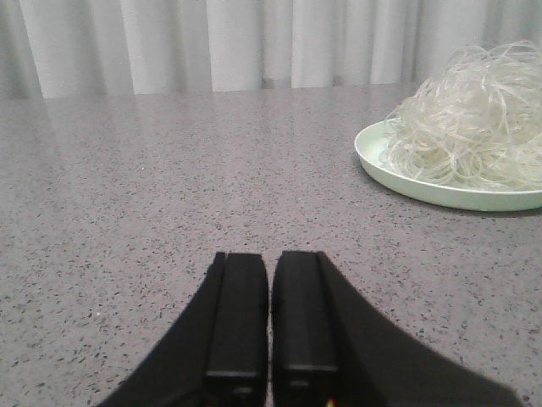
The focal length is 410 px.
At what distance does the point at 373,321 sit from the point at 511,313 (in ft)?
0.551

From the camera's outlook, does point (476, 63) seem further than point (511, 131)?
Yes

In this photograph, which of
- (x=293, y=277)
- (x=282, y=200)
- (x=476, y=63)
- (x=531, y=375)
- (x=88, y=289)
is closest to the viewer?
(x=293, y=277)

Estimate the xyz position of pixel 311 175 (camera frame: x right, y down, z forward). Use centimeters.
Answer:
(3.6, -0.8, 37.3)

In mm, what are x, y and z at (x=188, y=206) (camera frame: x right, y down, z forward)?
(-66, 17, 330)

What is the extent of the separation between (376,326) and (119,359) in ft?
0.514

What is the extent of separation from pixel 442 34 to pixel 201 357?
0.717 metres

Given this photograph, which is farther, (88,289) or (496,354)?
(88,289)

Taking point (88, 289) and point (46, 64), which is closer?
point (88, 289)

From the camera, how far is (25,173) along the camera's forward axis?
1.339 feet

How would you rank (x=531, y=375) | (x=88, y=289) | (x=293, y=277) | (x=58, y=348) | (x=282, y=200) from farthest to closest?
1. (x=282, y=200)
2. (x=88, y=289)
3. (x=58, y=348)
4. (x=531, y=375)
5. (x=293, y=277)

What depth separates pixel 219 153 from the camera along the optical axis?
43.5cm

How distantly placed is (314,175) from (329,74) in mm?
378

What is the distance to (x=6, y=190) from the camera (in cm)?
37.5

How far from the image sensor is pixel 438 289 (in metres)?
0.227

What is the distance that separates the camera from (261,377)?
71 millimetres

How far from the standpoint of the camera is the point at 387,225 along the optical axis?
28.9cm

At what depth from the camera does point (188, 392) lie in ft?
0.209

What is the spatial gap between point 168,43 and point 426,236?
1.859 ft

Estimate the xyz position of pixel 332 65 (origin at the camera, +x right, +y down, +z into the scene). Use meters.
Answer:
(0.102, -0.200, 0.701)

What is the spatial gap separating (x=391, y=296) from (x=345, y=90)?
0.495m

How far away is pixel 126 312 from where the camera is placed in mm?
222

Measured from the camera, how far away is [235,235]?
0.287 metres
